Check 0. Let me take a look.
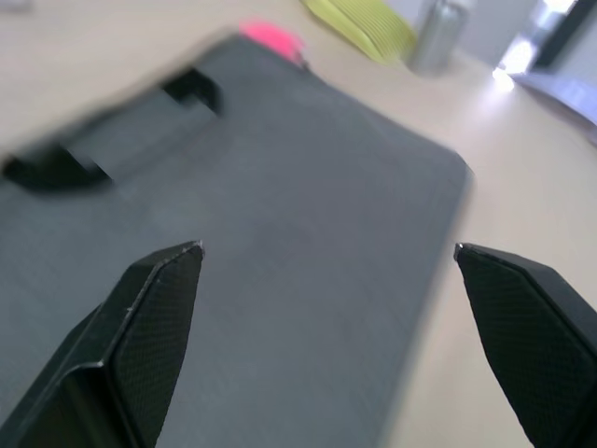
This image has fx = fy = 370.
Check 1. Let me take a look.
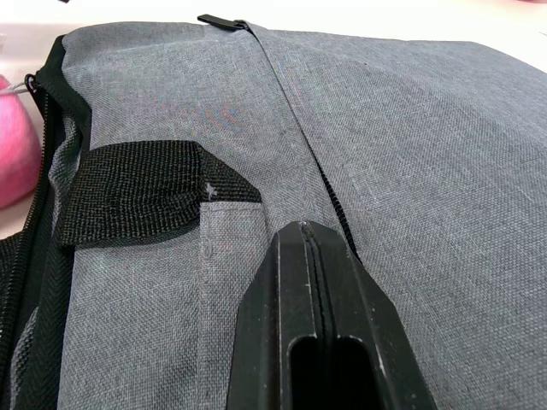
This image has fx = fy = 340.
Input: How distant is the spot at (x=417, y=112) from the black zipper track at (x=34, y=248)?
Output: 13.7 cm
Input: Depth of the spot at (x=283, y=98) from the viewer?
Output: 13.0 cm
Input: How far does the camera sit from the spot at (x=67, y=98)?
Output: 12.9 cm
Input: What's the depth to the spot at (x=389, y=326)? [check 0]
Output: 22.5 cm
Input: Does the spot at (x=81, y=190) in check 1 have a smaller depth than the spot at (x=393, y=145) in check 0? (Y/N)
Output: Y
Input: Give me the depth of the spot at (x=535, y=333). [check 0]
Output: 6.9 cm
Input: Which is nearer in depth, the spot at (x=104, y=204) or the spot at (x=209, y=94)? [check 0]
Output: The spot at (x=104, y=204)
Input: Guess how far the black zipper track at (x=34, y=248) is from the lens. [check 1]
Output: 10.0 cm
